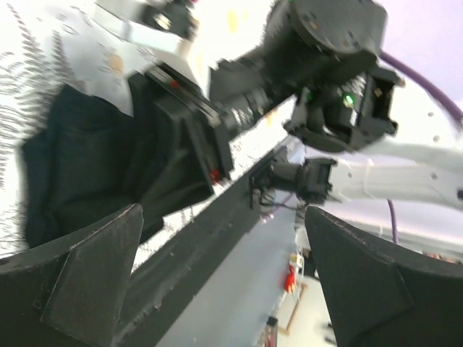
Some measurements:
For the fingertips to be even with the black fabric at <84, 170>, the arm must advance 0.053 m.
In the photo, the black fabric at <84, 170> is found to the left of the gripper.
